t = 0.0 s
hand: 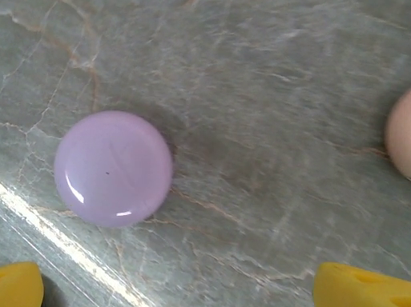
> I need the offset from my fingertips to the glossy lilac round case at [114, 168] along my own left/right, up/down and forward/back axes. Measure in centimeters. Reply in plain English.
Travel 2.5 centimetres to the left, 1.4 centimetres up and 4.2 centimetres forward.
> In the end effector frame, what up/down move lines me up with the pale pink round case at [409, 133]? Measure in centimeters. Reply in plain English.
I'd say 2.7 centimetres up.
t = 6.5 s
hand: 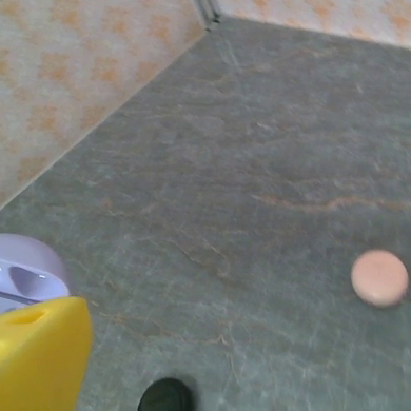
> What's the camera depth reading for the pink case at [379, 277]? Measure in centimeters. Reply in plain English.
Around 36.2 centimetres.
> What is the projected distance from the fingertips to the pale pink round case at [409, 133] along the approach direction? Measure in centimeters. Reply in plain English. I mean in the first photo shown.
Around 4.8 centimetres to go.
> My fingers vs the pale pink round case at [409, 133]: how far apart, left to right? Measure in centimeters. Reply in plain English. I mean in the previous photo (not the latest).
Approximately 9.3 centimetres to the right.
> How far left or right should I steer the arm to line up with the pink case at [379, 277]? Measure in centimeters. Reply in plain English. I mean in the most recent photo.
It's 11.2 centimetres to the right.
